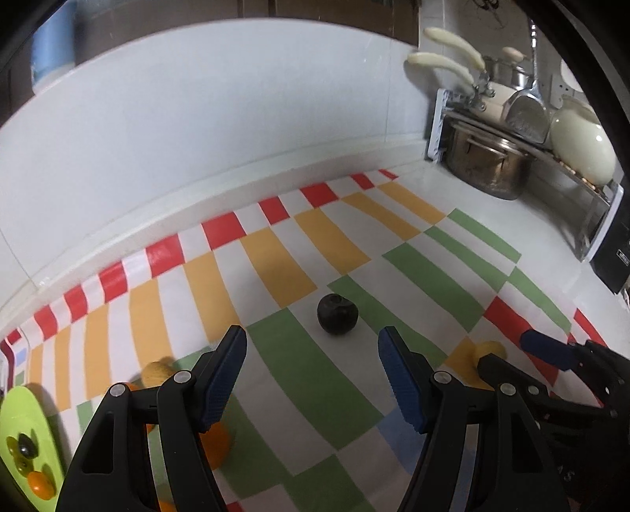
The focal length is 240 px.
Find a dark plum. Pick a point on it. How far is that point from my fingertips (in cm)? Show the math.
Where the fingertips would meet: at (311, 330), depth ≈ 13.1 cm
Dark plum: at (338, 314), depth ≈ 16.4 cm
Ahead = object depth - fingertip depth = 16.4 - 13.1 = 3.3 cm
Right of the fingertips ≈ 1.8 cm
Down from the fingertips ≈ -0.3 cm
Straight-line distance = √(ahead² + right² + down²) = √(3.3² + 1.8² + (-0.3)²) = 3.8 cm
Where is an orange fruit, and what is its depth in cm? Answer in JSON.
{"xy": [215, 443], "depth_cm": 9.9}
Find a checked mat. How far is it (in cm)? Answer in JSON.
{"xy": [425, 276], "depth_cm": 21.5}
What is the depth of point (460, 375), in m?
0.144
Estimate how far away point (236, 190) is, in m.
0.266
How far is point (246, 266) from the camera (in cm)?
23.1
